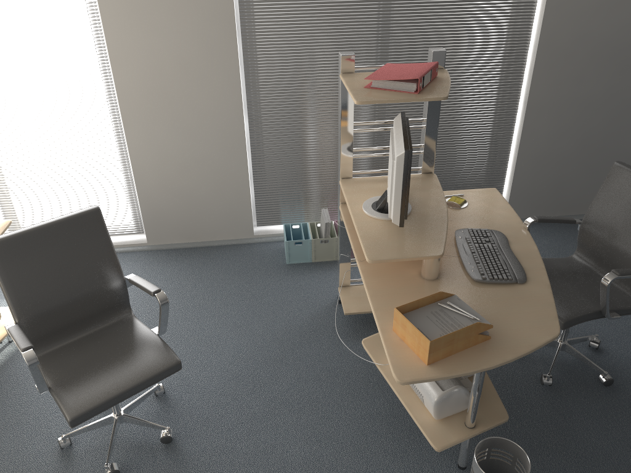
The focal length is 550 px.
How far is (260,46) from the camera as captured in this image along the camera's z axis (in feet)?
11.6

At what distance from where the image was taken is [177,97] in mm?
3581

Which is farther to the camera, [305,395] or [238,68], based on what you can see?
[238,68]

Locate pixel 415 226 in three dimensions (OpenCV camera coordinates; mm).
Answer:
(475, -48, 2593)

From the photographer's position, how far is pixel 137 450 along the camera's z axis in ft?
8.51

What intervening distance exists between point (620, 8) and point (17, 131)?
4.08m

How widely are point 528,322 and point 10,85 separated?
11.1 ft

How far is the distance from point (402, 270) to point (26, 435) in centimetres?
200

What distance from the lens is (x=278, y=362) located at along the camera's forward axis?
10.1 feet

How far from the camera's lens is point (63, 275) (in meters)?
2.41

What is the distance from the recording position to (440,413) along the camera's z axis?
234 centimetres

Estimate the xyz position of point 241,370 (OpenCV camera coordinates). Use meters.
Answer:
(-0.41, 0.74, 3.03)

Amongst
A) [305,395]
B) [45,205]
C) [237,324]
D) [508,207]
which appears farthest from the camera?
[45,205]

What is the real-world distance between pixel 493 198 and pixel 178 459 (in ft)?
7.18

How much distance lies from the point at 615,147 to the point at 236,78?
287cm

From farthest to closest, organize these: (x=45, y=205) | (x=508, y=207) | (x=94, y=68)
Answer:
(x=45, y=205), (x=94, y=68), (x=508, y=207)

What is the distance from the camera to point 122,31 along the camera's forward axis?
3.34m

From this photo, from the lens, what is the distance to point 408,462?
2516 millimetres

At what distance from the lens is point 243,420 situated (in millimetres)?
2736

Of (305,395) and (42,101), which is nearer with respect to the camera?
(305,395)

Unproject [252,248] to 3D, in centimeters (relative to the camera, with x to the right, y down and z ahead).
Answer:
(-47, 9, 412)

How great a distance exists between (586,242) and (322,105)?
190 cm

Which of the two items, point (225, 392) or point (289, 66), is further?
point (289, 66)
